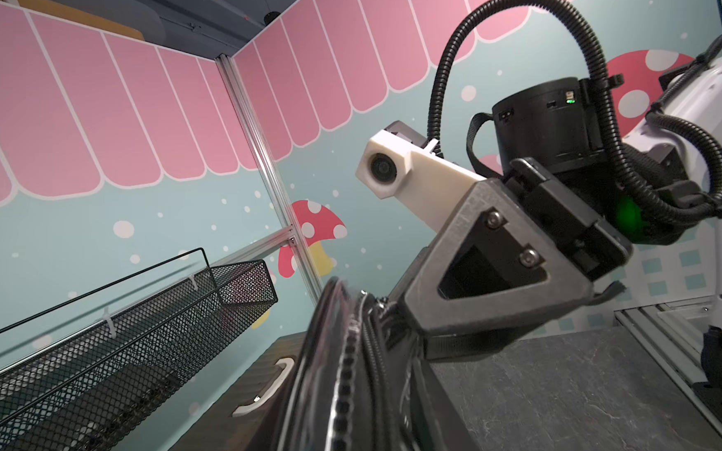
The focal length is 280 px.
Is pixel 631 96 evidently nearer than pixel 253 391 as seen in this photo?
No

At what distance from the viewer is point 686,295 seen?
0.58 meters

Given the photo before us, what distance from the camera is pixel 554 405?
19.46 inches

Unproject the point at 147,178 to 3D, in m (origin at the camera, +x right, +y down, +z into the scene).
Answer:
(-0.432, -0.089, 0.556)

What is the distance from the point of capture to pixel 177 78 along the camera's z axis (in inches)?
27.00

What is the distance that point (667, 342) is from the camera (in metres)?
0.51

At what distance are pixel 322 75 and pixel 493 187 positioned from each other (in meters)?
0.72

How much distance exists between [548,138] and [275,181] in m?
0.78

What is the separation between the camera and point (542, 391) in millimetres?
527

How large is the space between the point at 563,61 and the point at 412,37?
31.2cm

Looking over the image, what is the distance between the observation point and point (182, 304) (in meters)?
0.51

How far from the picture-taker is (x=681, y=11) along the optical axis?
482mm

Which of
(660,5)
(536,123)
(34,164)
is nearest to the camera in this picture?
(536,123)

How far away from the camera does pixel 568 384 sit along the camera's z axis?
51.8cm

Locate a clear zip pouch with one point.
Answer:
(346,388)

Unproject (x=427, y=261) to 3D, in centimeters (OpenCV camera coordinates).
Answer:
(2.5, 1.3, 10.4)

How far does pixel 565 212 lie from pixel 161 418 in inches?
24.56

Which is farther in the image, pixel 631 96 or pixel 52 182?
pixel 631 96
